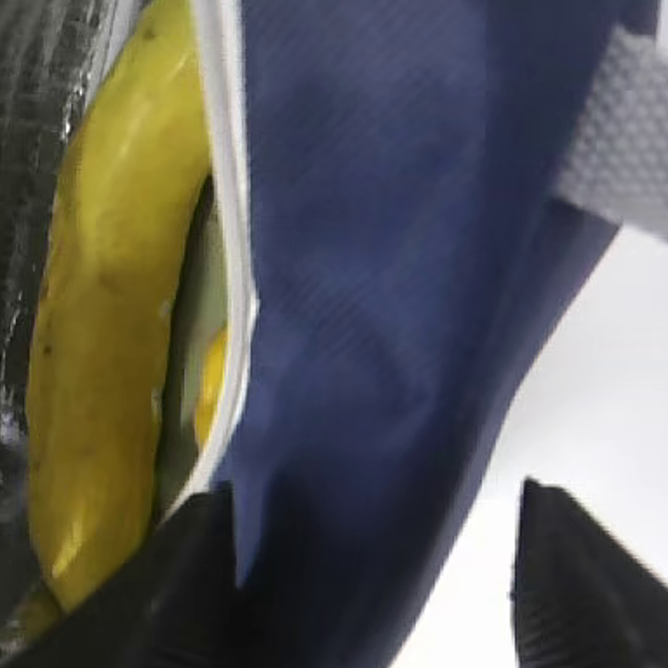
Question: depth of the banana seen at (115, 380)
(in centimetres) No need to be exact.
Answer: About 25cm

Question: Which side of the fingers is the banana seen at (115, 380) on, and how far over? (in centimetres) No need to be exact.
Answer: 7cm to the left

